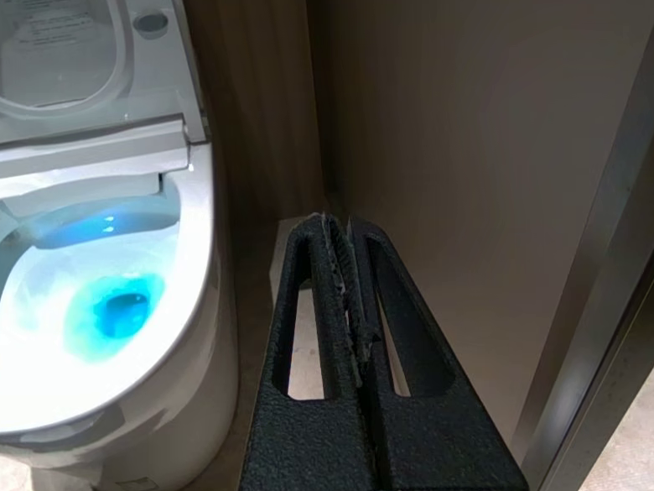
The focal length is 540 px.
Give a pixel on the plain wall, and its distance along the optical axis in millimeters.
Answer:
(469, 118), 342 millimeters

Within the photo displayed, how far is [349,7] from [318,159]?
556 millimetres

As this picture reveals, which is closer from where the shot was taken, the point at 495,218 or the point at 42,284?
the point at 495,218

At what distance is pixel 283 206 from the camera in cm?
131.6

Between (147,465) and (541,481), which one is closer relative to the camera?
(541,481)

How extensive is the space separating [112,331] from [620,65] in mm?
821

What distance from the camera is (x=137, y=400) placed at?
546 mm

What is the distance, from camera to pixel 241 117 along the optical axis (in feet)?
3.694

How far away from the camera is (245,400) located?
0.964 metres

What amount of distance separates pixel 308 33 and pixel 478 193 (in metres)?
0.783

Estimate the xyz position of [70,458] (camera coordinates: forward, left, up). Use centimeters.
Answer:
(56.4, 27.9, -23.1)

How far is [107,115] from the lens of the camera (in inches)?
29.95

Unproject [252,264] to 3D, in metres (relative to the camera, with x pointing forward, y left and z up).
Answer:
(1.209, 0.171, -0.044)

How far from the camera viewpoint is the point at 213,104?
1089mm

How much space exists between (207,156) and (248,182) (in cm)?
45.0

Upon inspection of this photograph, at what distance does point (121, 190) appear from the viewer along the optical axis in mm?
779

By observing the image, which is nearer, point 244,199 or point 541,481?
point 541,481

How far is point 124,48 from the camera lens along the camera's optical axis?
706mm
